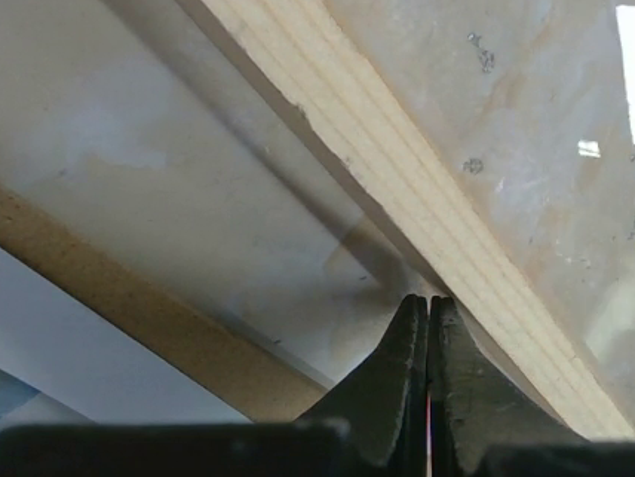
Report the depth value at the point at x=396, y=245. Approx. 0.14 metres
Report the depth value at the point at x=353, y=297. Approx. 0.14 metres
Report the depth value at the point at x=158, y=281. Approx. 0.12 metres
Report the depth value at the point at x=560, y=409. Approx. 0.18 metres
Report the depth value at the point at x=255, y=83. Approx. 0.11 metres
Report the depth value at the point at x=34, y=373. Approx. 0.12 metres
